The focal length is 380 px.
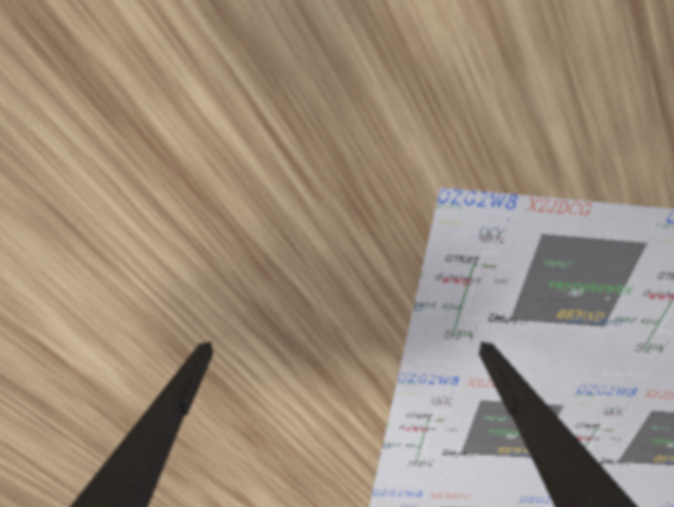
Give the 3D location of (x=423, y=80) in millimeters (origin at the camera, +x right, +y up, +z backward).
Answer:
(25, 49, -110)

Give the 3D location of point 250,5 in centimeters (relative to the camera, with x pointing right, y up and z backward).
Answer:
(-2.3, 6.5, -10.2)

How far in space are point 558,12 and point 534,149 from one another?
0.036 m

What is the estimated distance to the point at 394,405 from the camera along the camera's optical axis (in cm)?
16.5

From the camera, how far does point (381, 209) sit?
0.127 meters

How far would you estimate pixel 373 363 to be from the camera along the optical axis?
0.509 ft

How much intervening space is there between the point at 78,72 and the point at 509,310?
0.527 ft

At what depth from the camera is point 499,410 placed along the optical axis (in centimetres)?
16.7

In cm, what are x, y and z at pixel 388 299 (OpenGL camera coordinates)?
(1.9, -1.7, -14.2)

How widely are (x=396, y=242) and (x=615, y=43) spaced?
8.2cm

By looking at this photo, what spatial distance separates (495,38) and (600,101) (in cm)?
3.7

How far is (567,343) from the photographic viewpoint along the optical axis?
0.496 ft

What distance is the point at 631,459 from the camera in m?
0.183

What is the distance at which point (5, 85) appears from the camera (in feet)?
0.360

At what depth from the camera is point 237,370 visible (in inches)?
6.15

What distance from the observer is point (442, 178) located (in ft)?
0.401
